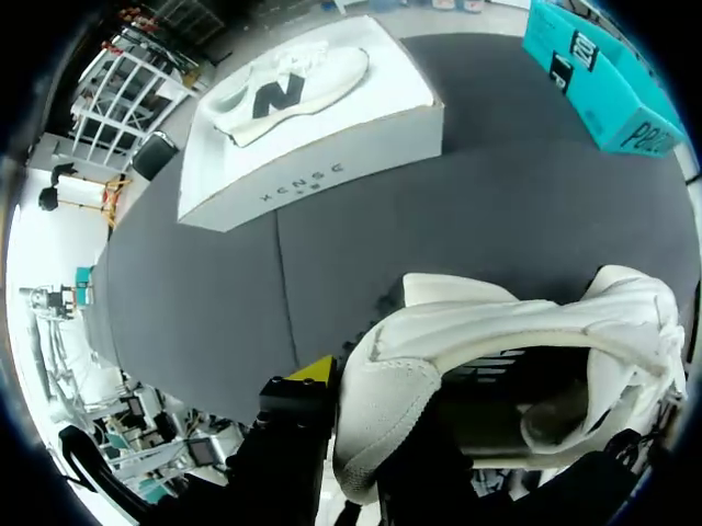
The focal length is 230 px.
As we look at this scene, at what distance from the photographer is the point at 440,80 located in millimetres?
263

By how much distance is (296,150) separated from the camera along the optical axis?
0.705ft

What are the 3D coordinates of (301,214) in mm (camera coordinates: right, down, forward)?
(-72, -78, 320)

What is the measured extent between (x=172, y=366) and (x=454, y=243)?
2.221 ft

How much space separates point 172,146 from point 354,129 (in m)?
0.771

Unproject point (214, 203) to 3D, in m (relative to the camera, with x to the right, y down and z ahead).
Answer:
(-0.187, -0.090, 0.268)

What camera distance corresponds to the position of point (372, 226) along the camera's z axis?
0.288 m

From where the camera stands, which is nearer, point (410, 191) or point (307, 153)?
point (307, 153)

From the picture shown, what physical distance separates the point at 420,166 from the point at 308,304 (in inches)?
9.38

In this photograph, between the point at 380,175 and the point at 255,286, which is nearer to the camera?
the point at 380,175

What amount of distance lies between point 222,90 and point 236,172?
0.610 ft

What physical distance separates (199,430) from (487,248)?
72.01 inches

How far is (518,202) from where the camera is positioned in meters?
0.231

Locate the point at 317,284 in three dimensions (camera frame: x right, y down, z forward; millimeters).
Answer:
(-45, 21, 308)

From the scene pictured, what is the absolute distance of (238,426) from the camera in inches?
48.05

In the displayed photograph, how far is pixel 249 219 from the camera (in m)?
0.345

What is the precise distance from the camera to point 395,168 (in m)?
0.281

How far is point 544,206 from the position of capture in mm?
218

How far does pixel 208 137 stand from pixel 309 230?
316mm

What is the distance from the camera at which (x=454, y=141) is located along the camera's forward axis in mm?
258
